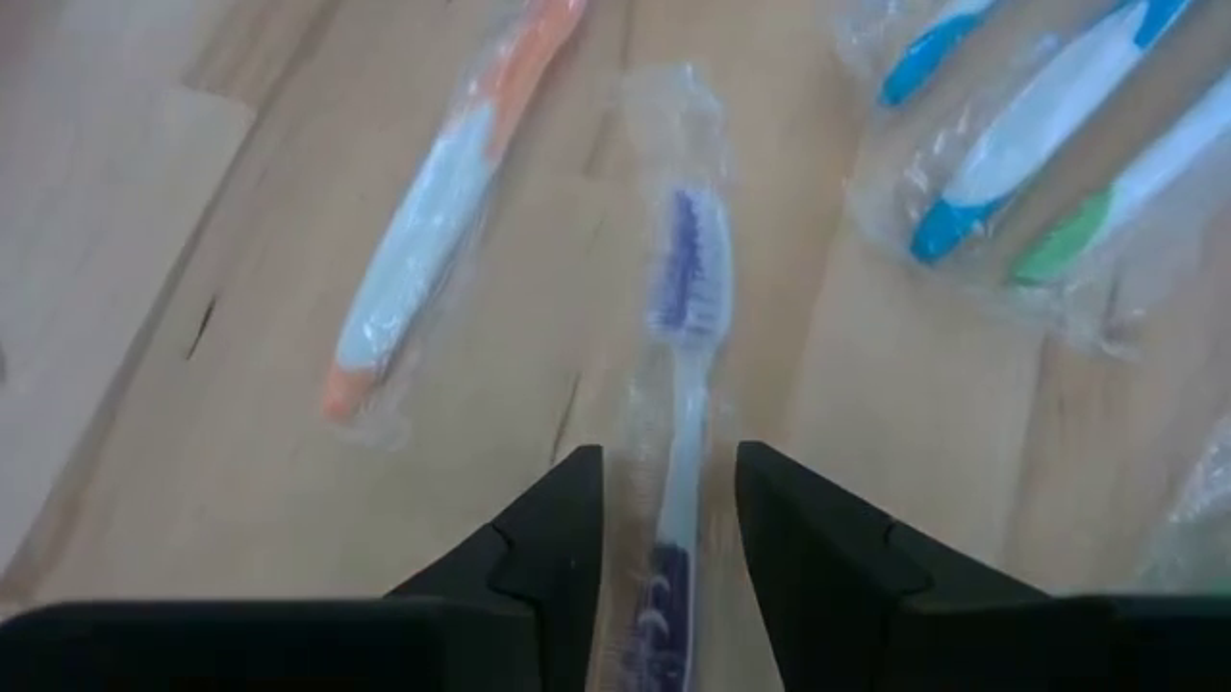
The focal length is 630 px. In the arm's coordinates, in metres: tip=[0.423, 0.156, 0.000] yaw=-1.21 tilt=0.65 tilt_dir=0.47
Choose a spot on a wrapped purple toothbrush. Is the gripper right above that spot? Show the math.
Wrapped purple toothbrush: pixel (678, 366)
Going straight down, the gripper lands at: (677, 465)
Gap right in the picture ~ 0.001 m
Gap up in the picture ~ 0.019 m
Picture right, in the arm's axes = (cos(yaw), sin(yaw)) = (cos(-1.21), sin(-1.21)) = (0.353, -0.936)
Picture up, in the arm's axes = (-sin(yaw), cos(yaw)) = (0.936, 0.353)
Move = gap right * picture right + gap up * picture up = 0.001 * (0.353, -0.936) + 0.019 * (0.936, 0.353) = (0.018, 0.006) m
New position = tip + move = (0.423, 0.156) + (0.018, 0.006) = (0.441, 0.162) m
Distance to move = sqrt(0.018**2 + 0.006**2) = 0.019 m
Lined up (within 0.02 m)? 0.019 < 0.02, so yes
